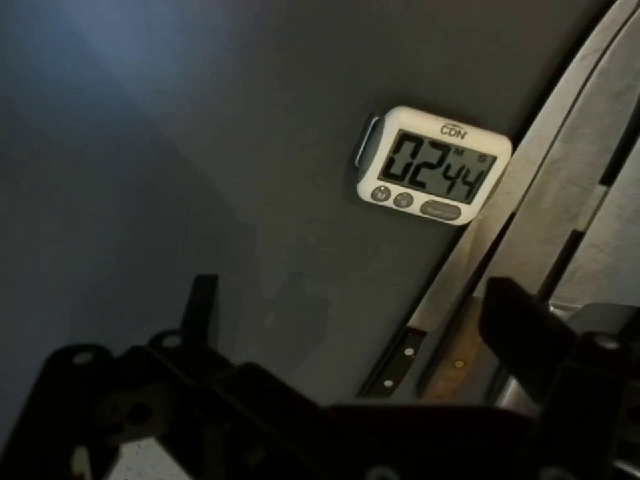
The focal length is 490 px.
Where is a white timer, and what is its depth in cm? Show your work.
Pixel: (429, 161)
Edge pixels: (416, 214), (444, 118)
Size in pixels = √((444 - 416)² + (214 - 118)²) = 100 px
True size ≈ 6.0 cm
Depth = focal length × true size / size in pixels = 490 × 6.0 / 100 = 29.4 cm
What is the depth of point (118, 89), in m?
0.307
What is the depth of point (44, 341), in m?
0.421
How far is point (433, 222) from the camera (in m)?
0.339
